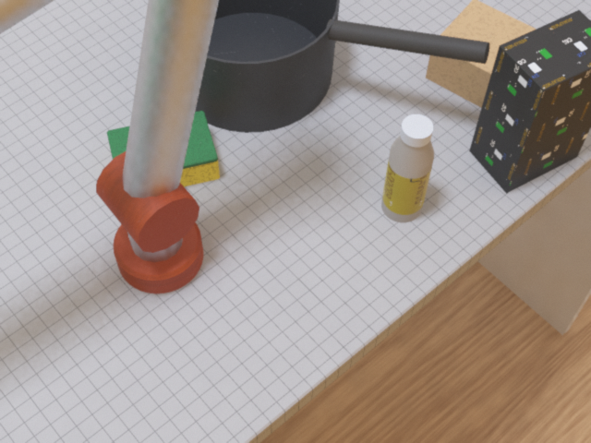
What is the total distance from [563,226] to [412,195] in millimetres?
753

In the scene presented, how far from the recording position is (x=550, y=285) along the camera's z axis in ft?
5.51

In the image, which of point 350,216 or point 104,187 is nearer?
point 104,187

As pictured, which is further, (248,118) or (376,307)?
(248,118)

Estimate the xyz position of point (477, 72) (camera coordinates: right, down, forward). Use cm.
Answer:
(20.5, -16.8, 97.8)

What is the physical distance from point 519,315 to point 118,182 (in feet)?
3.88

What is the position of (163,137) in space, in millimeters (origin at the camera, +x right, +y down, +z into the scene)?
(-109, -70, 723)

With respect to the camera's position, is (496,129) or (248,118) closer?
(496,129)

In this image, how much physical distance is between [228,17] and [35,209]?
0.35 metres

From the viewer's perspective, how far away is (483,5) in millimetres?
1027

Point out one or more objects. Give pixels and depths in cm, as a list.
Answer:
- bottle (408, 170): 84.9 cm
- pot (299, 72): 93.1 cm

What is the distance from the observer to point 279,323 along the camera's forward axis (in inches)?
33.81

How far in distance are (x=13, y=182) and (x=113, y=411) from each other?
0.30 meters

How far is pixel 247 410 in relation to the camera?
80.9 centimetres

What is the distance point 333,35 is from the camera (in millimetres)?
929

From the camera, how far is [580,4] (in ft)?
3.65

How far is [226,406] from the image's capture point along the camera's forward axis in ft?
2.66

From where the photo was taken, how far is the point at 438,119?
1005 millimetres
